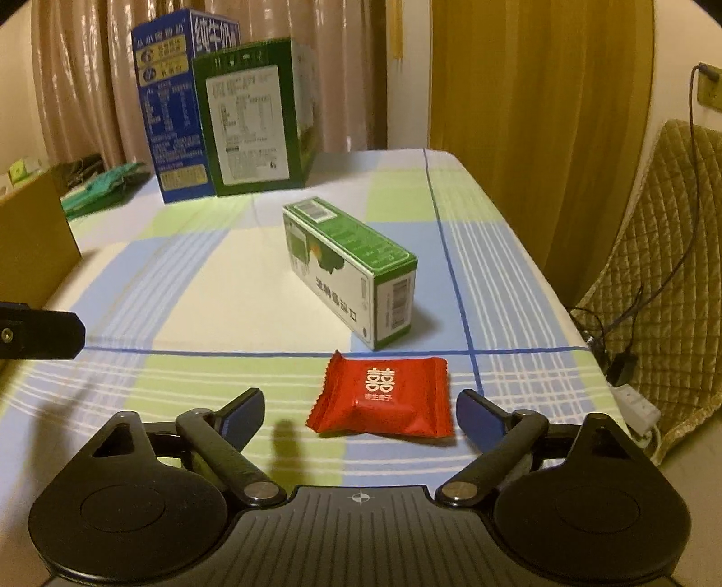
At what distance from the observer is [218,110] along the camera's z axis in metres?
0.34

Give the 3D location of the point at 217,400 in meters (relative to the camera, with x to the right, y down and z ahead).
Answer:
(-0.084, 0.052, 0.183)

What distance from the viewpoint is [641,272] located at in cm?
48.7

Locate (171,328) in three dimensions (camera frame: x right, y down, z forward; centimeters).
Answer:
(-14.4, 1.2, 23.1)

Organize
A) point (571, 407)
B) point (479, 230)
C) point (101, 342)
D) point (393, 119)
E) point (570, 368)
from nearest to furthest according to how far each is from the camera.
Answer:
point (571, 407)
point (570, 368)
point (101, 342)
point (479, 230)
point (393, 119)

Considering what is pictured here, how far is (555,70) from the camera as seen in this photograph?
0.42 m

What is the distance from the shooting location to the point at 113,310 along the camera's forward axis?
249 millimetres

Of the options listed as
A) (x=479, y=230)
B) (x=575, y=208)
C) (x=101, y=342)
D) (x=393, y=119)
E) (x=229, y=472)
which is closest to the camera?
(x=229, y=472)

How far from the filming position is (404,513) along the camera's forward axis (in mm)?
52

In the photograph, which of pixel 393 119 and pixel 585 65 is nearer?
pixel 585 65

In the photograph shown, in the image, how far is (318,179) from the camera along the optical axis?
17.42 inches

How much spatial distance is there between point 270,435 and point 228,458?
0.346 ft

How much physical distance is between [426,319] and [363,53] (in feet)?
4.12

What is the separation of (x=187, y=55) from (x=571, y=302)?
96.1 centimetres

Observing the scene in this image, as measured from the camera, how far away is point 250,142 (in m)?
0.37

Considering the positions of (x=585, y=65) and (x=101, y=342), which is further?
(x=585, y=65)

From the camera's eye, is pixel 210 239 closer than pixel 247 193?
Yes

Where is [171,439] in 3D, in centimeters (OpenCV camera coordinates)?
(-5.2, 3.5, 7.9)

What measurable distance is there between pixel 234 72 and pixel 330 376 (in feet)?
1.21

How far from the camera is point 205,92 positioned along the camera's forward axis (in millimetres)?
319

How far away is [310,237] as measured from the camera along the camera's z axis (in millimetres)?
218

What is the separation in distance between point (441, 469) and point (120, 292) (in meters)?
0.31

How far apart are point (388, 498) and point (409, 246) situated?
0.859ft
